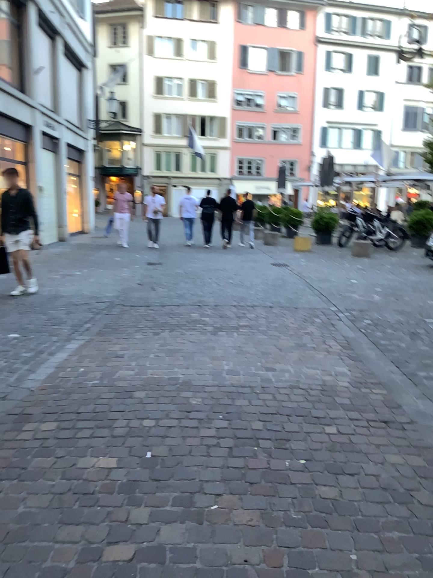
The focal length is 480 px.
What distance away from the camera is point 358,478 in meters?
2.31

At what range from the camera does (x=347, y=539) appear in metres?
1.88

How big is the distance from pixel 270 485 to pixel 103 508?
2.47ft

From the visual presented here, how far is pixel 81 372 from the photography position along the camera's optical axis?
3779 mm

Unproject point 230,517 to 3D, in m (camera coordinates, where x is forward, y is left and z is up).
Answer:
(2.00, -0.06, -0.97)

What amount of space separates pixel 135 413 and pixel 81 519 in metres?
1.04

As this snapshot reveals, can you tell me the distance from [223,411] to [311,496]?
38.2 inches

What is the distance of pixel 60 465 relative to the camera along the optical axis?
241cm

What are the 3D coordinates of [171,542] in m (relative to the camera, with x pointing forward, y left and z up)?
(1.85, 0.17, -0.99)

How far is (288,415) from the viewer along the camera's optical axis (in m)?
2.98

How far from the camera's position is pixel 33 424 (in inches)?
114

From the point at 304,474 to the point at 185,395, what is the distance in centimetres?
117

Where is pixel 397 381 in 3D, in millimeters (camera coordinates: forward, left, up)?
(3684, -1385, -755)

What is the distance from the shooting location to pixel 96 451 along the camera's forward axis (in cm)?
254

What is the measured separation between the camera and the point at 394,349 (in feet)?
14.8

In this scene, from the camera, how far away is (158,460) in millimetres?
2432
